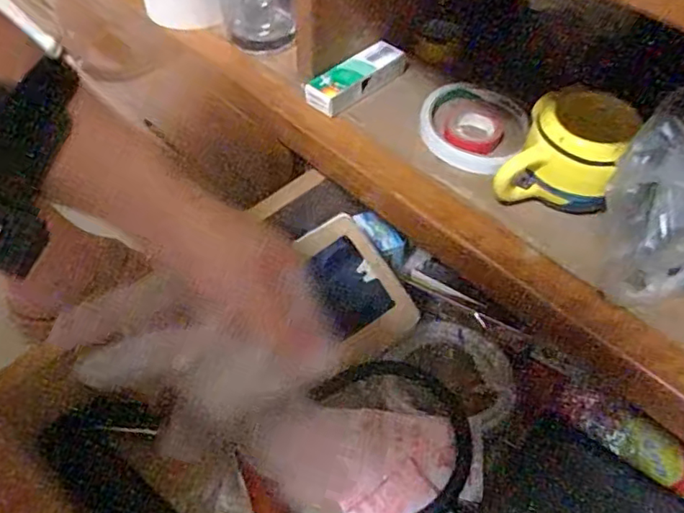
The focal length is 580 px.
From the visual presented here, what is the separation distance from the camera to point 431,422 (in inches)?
17.46

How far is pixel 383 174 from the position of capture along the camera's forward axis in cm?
43.2

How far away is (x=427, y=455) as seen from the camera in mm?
432

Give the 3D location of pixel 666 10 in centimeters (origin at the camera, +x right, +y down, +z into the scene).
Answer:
(12.1, -9.2, 21.5)

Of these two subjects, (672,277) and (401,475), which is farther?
(401,475)

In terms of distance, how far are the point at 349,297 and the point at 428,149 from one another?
136 mm

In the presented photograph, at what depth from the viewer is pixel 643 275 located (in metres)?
0.357

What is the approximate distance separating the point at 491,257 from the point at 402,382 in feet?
0.438

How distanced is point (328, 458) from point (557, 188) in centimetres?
26.4

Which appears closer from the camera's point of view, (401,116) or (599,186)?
(599,186)

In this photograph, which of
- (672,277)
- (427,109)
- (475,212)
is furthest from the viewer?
(427,109)

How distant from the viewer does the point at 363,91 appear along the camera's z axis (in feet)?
1.542

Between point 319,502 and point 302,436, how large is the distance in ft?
0.167

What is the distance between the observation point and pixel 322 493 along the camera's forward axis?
440mm

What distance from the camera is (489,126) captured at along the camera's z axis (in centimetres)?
44.6

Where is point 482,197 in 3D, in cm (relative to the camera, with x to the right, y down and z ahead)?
(10.1, -4.3, 41.4)

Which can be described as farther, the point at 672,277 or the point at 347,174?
the point at 347,174

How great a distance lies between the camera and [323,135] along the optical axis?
17.99 inches

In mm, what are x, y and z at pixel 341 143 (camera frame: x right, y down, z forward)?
(0, -88, 450)

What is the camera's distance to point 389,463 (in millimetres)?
433

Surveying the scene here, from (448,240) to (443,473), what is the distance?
17.3 cm

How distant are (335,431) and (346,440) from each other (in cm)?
1.1

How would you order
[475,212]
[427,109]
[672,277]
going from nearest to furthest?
[672,277] < [475,212] < [427,109]
